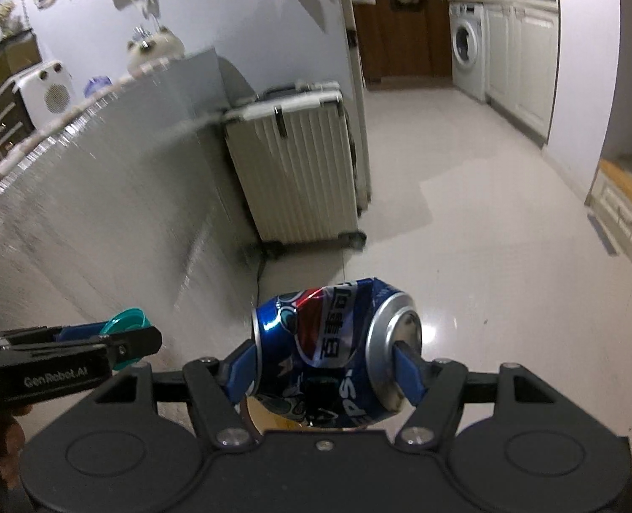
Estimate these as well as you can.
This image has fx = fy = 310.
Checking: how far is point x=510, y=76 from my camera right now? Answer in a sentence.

The estimated depth of point x=510, y=76 from the camera is 1.504 m.

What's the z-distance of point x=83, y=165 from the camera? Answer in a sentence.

The distance between the camera and point x=83, y=165 comes out to 0.325 m.

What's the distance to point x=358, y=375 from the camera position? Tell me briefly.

Point x=358, y=375 has a depth from the camera of 0.118 m.

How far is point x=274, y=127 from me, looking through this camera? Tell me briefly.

Along the camera's viewing axis, point x=274, y=127 is 0.805 m out.

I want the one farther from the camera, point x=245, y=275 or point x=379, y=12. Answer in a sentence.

Given point x=245, y=275 and point x=379, y=12, the farther one from the lens is point x=379, y=12.

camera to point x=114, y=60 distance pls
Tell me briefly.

The photo places point x=114, y=60 at a depth of 0.796 m.

